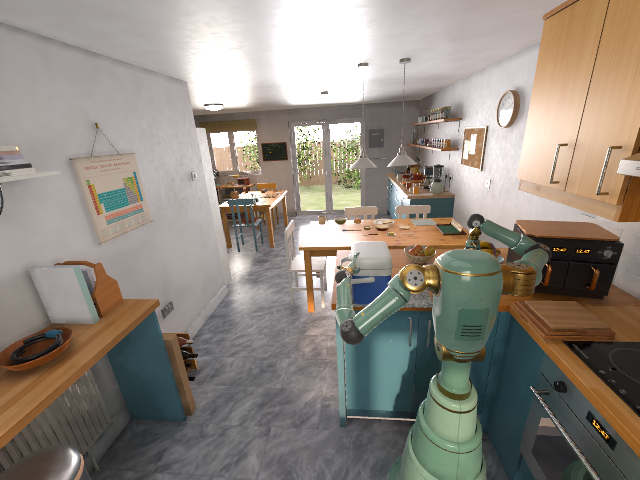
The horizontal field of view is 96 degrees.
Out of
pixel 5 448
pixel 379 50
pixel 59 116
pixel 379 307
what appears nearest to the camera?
pixel 379 307

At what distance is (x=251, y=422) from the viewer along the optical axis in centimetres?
189.7

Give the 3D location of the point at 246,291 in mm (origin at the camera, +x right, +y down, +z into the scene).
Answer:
(-902, 632, 3541)

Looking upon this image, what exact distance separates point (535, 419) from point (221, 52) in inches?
104.43

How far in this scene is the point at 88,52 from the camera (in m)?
1.718

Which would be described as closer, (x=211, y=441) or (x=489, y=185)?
(x=211, y=441)

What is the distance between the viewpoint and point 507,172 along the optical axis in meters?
2.555

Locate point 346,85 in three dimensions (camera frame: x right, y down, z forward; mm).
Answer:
(321, -1872, 3495)

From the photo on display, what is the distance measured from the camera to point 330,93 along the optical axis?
13.416 feet

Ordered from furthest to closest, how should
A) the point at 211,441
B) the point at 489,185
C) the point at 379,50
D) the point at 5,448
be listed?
the point at 489,185, the point at 379,50, the point at 211,441, the point at 5,448

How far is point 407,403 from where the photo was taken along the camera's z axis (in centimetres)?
172.1

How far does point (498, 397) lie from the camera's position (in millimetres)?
1599

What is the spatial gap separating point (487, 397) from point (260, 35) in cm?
244.0

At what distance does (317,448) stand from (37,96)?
241.2 centimetres

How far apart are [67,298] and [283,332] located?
5.640 ft

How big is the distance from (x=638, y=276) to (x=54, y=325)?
9.485 feet

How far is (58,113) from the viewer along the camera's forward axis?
5.033ft

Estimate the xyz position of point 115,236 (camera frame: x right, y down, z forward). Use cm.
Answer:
(-132.9, -2.3, 187.5)

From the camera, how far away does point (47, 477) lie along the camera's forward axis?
1033mm

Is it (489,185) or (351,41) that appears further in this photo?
(489,185)

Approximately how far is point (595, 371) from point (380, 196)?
5584 millimetres

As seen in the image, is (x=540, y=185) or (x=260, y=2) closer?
(x=260, y=2)

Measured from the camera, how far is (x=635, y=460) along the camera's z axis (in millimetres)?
806
